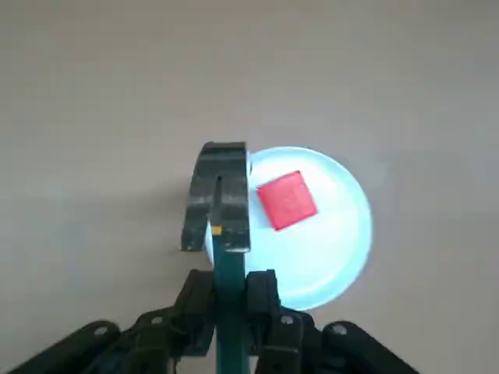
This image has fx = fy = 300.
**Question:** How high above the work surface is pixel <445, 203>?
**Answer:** It's 0.0 inches up.

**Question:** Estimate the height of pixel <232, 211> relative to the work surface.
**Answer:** Its height is 9.3 inches.

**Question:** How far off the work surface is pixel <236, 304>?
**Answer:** Its height is 8.9 inches.

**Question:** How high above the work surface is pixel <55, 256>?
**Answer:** It's 0.0 inches up.

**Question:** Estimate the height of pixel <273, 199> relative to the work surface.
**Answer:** It's 2.0 inches up.

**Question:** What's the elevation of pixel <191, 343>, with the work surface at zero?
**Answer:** It's 9.5 inches up.

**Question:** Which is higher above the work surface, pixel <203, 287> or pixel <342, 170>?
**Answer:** It's pixel <203, 287>.

